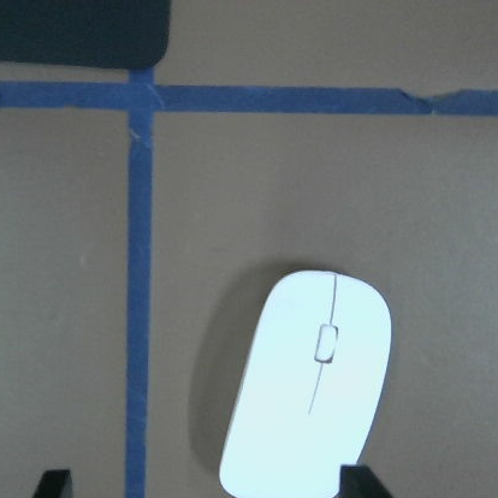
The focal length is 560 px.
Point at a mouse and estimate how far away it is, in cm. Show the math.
Pixel: (319, 355)
Edge pixels: (243, 374), (376, 409)
Span in pixels = √((376 − 243)² + (409 − 374)²) = 138 px
True span ≈ 5.9 cm
Distance = focal length × true span ÷ span in pixels = 560 × 5.9 ÷ 138 = 23.9 cm
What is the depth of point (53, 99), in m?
0.22
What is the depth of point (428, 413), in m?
0.26
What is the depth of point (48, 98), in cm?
21.7
